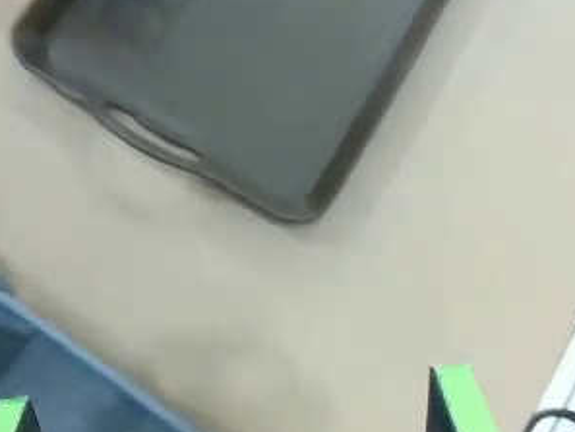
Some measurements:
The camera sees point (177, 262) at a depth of 0.520 m.
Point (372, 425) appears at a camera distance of 0.505 m.
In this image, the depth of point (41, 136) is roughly 0.533 m.
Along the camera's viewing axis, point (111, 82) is 0.542 m out.
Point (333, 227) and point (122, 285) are 0.165 m apart.
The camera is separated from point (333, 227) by 0.534 m.
